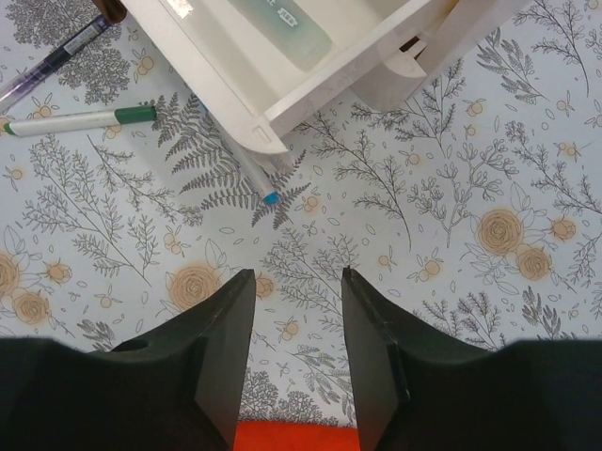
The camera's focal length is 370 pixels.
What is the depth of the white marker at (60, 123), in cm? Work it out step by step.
Real size ≈ 12.3 cm
Opposite edges: (6, 130), (155, 113)
Size in the image = √((155 − 6)² + (130 − 113)²) = 150 px
Depth = focal length × real size / size in the image = 370 × 12.3 / 150 = 30.3 cm
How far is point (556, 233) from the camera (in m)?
0.315
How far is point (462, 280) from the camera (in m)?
0.315
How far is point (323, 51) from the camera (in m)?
0.217
